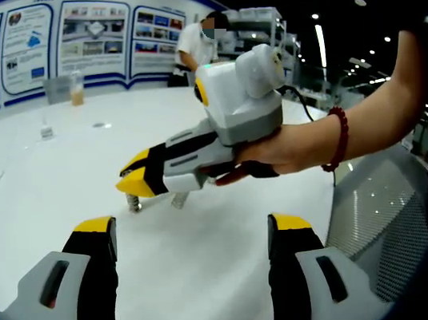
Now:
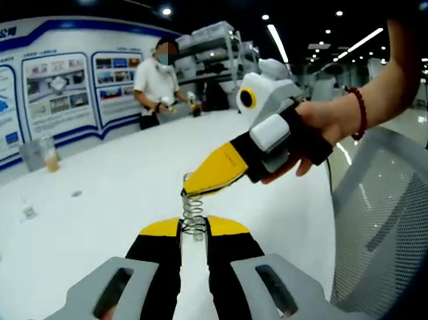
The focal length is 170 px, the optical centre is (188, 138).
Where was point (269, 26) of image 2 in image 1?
[316, 26]
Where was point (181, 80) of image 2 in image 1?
[219, 51]
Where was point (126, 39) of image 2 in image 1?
[173, 0]
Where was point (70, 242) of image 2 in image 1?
[84, 163]
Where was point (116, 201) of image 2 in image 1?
[138, 137]
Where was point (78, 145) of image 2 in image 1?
[102, 90]
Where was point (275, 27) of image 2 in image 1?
[322, 29]
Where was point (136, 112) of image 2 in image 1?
[167, 70]
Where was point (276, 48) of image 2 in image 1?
[318, 49]
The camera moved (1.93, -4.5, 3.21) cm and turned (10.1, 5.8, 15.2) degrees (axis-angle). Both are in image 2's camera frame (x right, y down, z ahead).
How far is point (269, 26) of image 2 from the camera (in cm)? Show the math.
Same point in image 1: (316, 26)
Lens distortion: too large to triangulate
Estimated depth ≈ 349.7 cm
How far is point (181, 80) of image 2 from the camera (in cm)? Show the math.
Same point in image 1: (219, 51)
Lens distortion: too large to triangulate
Estimated depth ≈ 267.8 cm
